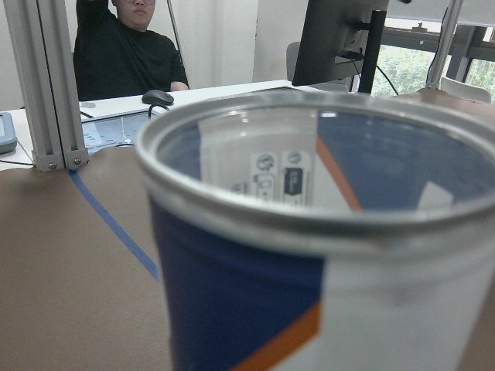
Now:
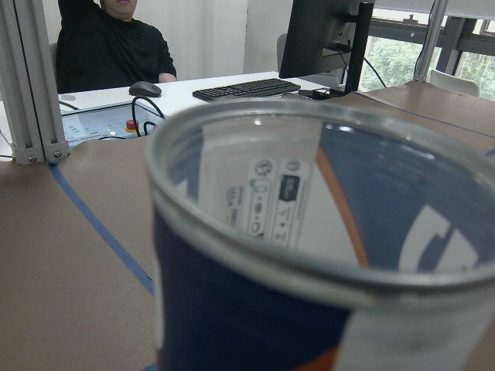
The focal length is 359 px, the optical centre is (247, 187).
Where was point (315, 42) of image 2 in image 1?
[328, 49]
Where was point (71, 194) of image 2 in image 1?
[91, 200]
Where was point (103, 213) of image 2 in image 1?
[123, 219]
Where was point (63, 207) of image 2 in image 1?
[84, 213]
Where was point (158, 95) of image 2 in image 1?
[171, 103]
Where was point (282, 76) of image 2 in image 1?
[295, 84]
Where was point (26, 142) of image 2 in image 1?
[47, 149]
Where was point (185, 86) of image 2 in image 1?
[196, 94]
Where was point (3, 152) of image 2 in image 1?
[23, 160]
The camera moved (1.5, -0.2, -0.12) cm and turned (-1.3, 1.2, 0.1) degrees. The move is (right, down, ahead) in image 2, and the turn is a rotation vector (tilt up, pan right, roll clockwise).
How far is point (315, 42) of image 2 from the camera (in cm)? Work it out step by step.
Same point in image 1: (328, 49)
Lens distortion: small
Without the rotation = (328, 49) rotated by (1.3, -1.2, -0.1) degrees = (321, 40)
Shift in x = 321 − 315 = 6 px, too small to triangulate
Depth by eye ≈ 102.2 cm
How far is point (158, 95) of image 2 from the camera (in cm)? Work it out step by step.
Same point in image 1: (171, 103)
Lens distortion: small
Without the rotation = (171, 103) rotated by (1.3, -1.2, -0.1) degrees = (163, 94)
Shift in x = 163 − 158 = 5 px, too small to triangulate
Depth by eye ≈ 120.2 cm
